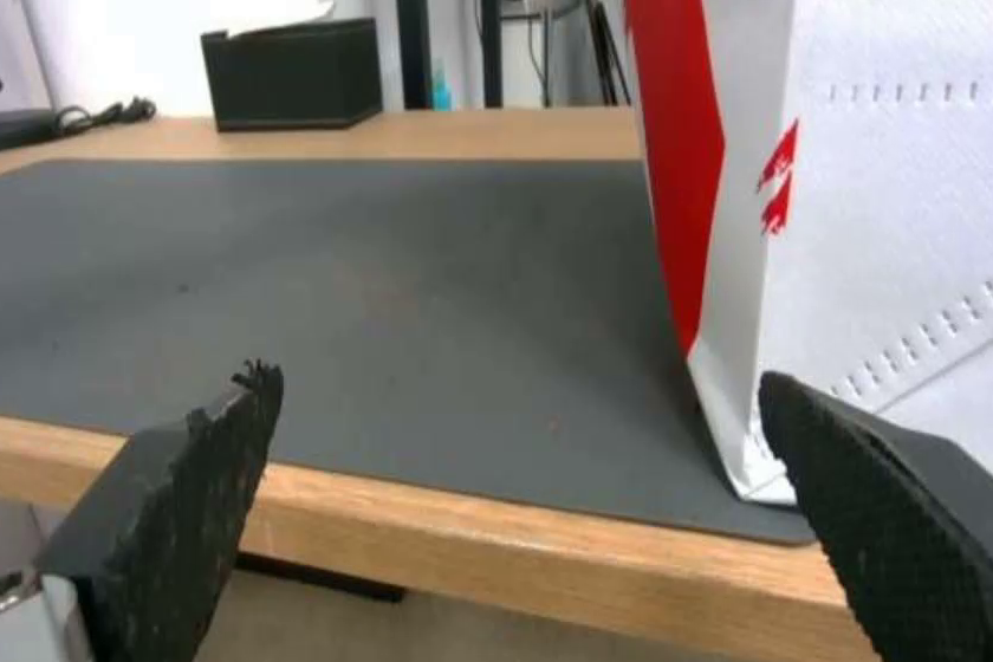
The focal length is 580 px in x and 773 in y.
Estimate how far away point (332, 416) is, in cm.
27.1
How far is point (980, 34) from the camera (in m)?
0.167
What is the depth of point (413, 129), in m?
0.732
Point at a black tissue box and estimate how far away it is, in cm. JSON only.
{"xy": [296, 76], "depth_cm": 75.5}
